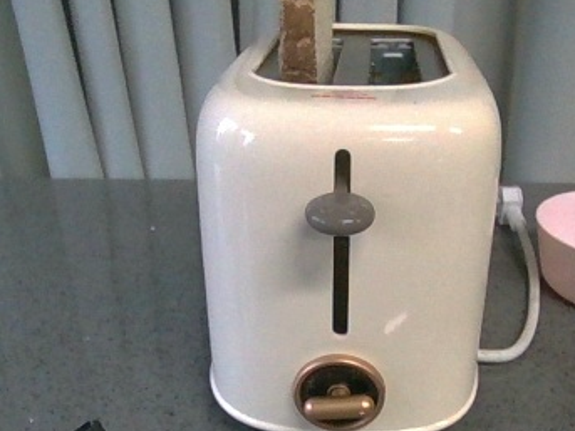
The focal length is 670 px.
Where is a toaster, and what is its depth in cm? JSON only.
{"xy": [347, 192], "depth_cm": 24.3}
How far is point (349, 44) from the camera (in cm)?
38.4
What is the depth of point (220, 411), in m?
0.334
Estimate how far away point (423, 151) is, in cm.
24.0
